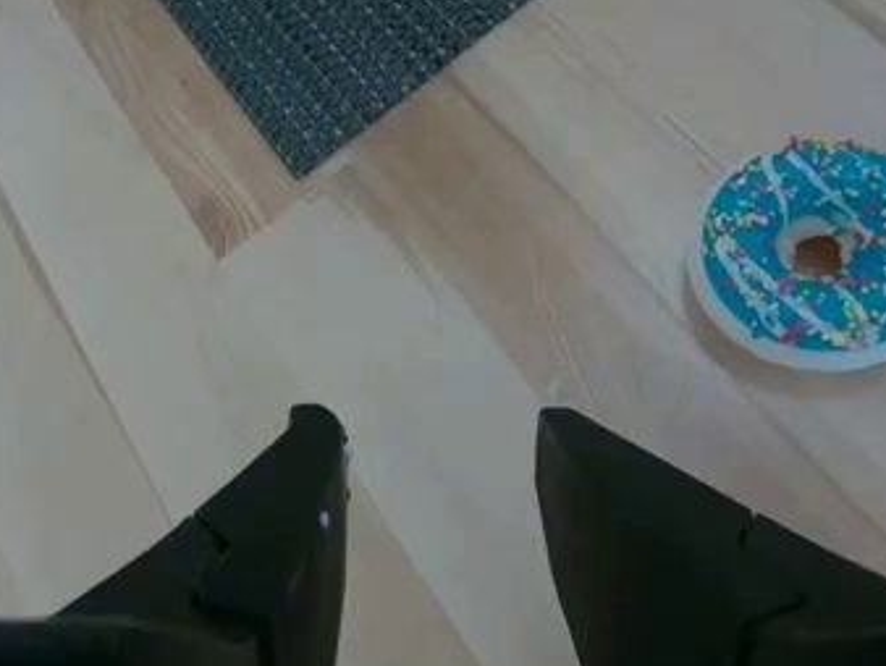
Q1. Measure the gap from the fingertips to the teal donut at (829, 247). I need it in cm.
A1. 11.0

